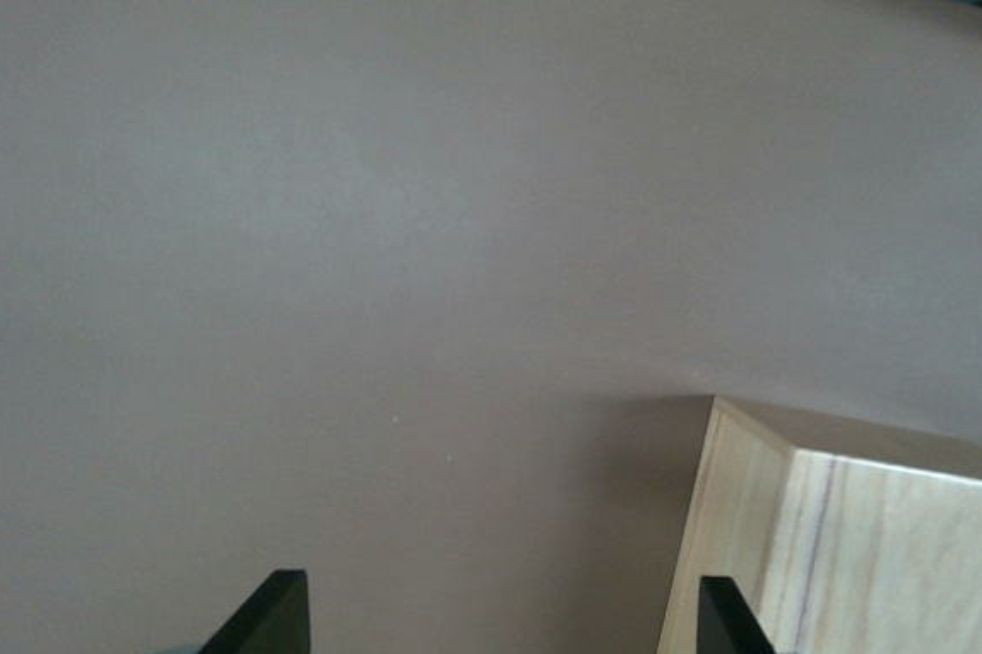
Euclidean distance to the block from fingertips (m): 0.409
